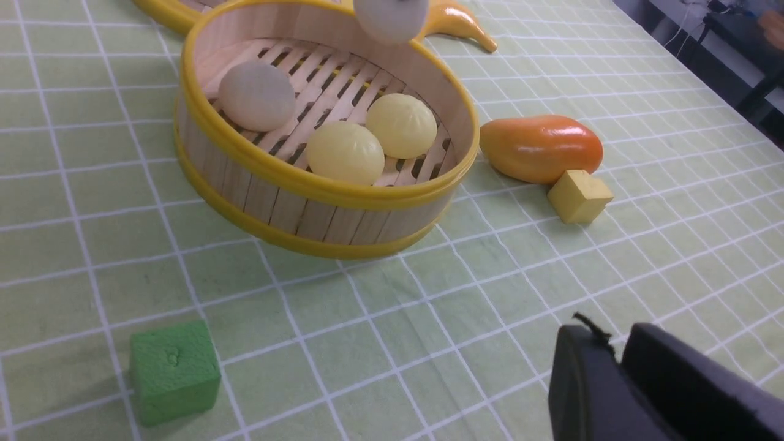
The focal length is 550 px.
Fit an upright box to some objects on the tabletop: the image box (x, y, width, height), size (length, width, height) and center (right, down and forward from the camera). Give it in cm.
1. green block: [130, 320, 91, 107], [3.6, 3.6, 3.3], [-10.9, 7.7, 27.3] cm

